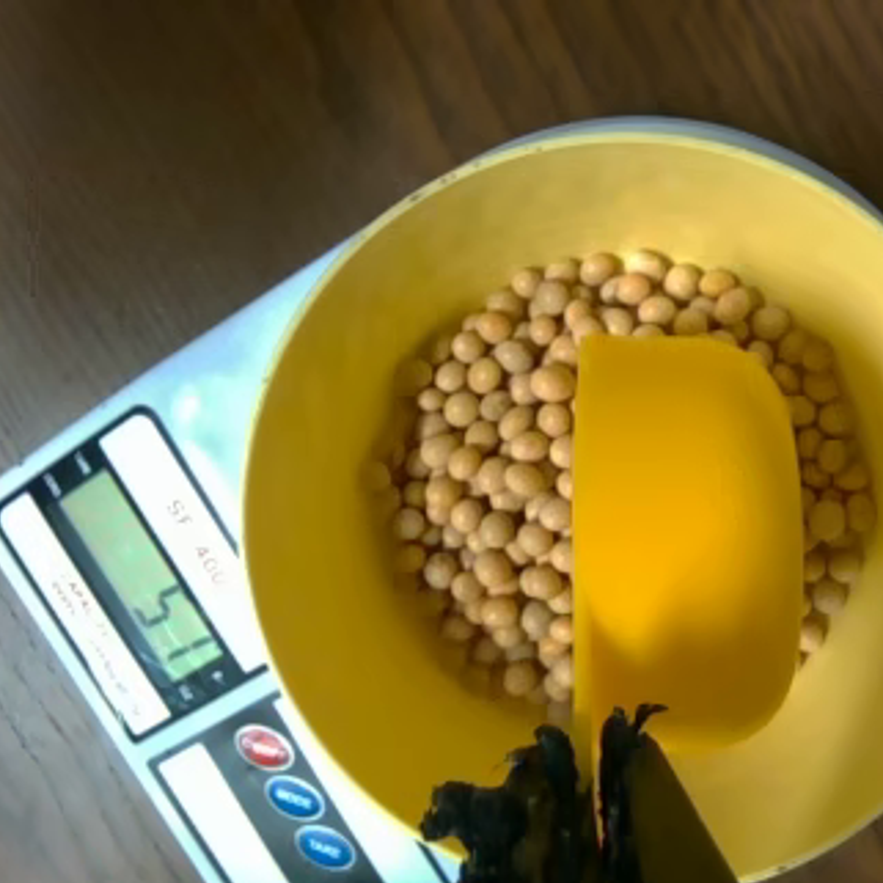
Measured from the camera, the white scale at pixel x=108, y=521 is 21.1 centimeters away.
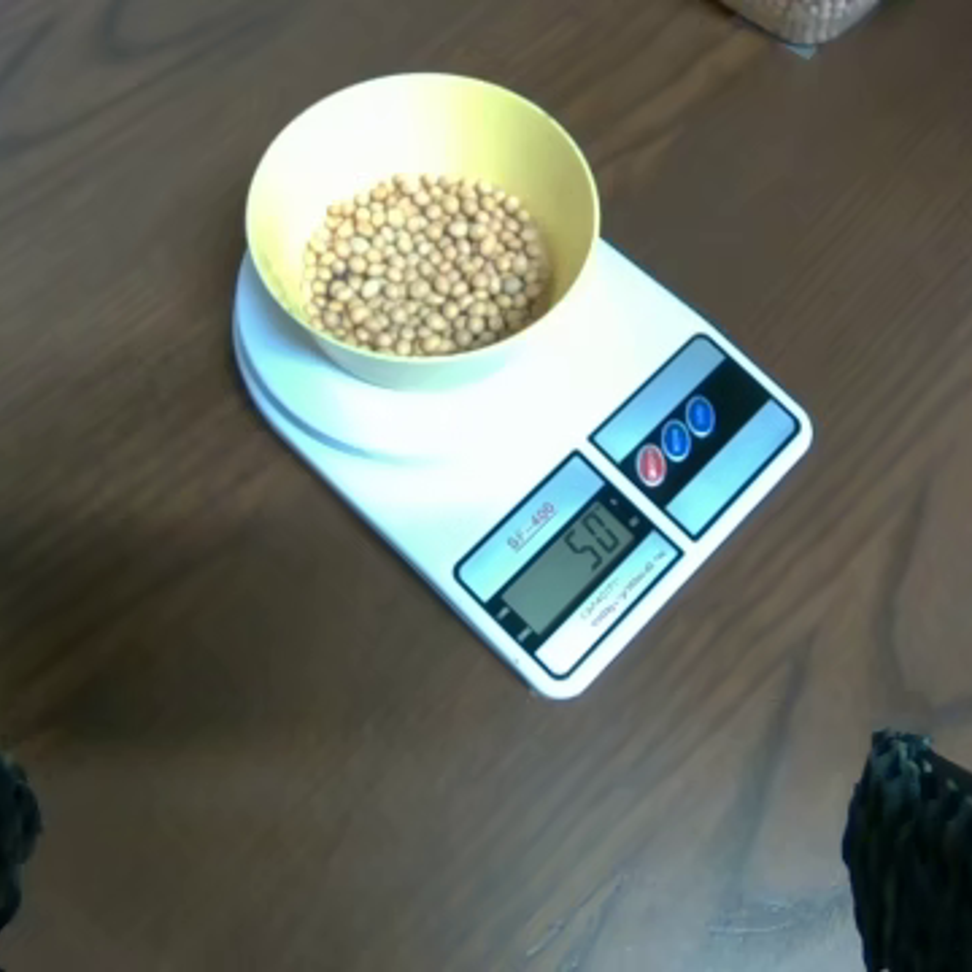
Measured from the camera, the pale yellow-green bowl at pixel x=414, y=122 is 32.6 centimeters away.
